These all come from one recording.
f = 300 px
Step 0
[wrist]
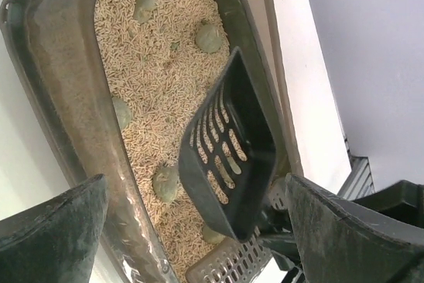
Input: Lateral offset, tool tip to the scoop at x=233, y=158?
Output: Right 30 mm.
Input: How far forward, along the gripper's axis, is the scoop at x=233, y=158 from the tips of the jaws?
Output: 72 mm.
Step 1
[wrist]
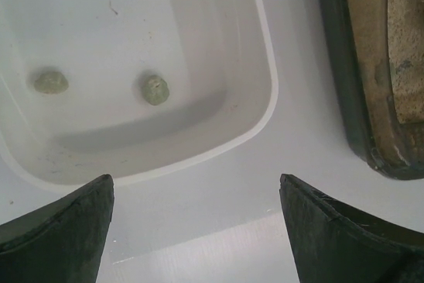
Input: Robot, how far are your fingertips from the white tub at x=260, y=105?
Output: 197 mm.
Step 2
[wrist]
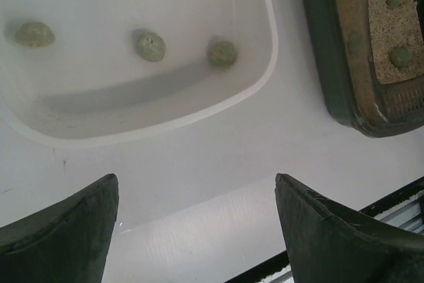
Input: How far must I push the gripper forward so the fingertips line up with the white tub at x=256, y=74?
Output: 183 mm.
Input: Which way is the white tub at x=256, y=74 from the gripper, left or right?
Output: Right.
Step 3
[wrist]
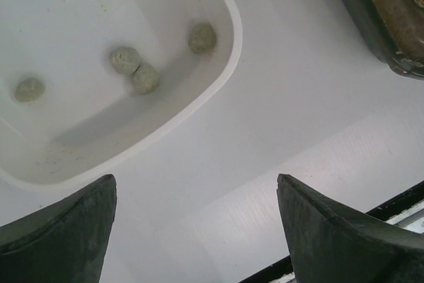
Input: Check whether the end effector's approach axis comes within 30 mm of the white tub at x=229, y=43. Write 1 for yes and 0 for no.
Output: 0
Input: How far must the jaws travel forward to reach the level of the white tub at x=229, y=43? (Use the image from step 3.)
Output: 171 mm.
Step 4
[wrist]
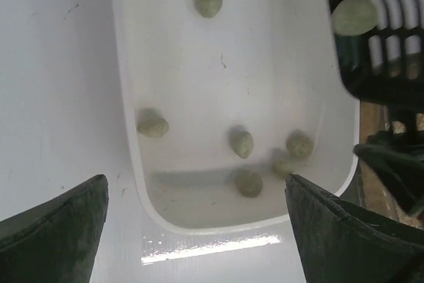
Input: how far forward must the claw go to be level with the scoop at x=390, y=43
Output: 119 mm.
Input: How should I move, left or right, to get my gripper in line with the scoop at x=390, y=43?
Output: Right.
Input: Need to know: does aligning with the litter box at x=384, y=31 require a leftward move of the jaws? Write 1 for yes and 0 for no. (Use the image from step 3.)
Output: 0
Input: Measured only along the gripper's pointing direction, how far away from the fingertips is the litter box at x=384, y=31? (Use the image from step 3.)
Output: 184 mm.
